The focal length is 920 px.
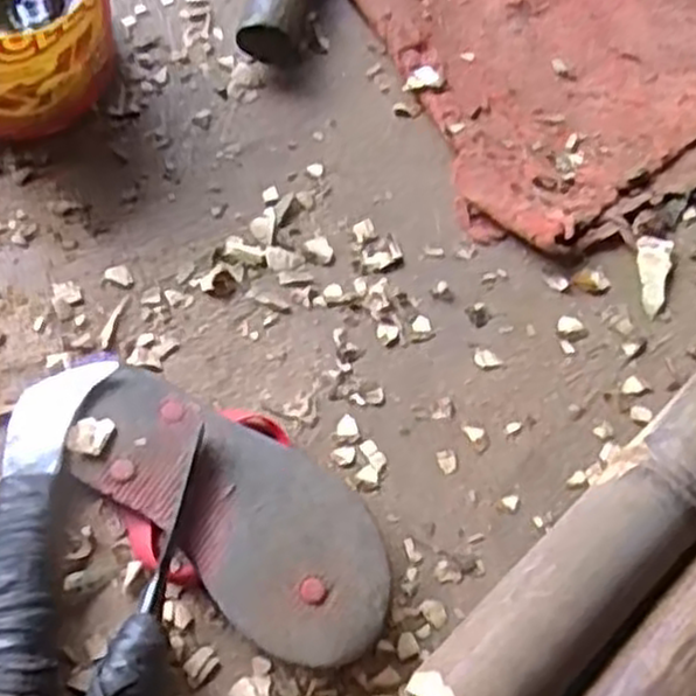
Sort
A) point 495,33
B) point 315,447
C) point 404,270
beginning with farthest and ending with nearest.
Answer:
point 495,33 → point 404,270 → point 315,447

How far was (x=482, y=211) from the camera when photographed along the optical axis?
0.624 meters

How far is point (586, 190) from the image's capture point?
0.636 meters

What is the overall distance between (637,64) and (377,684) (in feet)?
1.517

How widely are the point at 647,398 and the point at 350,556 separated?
221mm

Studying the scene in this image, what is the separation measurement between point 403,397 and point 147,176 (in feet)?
0.756

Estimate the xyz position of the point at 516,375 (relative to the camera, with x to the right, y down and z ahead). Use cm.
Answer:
(10.6, 1.8, 58.7)

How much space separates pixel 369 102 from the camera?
25.96 inches

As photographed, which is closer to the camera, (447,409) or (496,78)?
(447,409)

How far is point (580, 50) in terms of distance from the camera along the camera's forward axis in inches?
26.65

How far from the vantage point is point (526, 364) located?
590mm

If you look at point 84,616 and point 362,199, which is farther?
point 362,199

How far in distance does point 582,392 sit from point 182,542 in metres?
0.264

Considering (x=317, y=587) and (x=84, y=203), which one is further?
(x=84, y=203)

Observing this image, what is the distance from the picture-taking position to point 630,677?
462 millimetres

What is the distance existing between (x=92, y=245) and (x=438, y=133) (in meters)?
0.244

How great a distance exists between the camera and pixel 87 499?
525mm

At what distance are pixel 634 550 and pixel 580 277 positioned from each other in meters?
0.200

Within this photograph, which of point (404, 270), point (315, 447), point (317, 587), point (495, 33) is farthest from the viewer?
point (495, 33)

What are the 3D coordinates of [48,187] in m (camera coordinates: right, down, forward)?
(-0.201, -0.108, 0.619)

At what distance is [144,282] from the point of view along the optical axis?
1.950 ft

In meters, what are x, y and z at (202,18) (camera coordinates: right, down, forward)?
(-0.106, -0.238, 0.684)

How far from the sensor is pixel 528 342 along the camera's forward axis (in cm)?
59.6
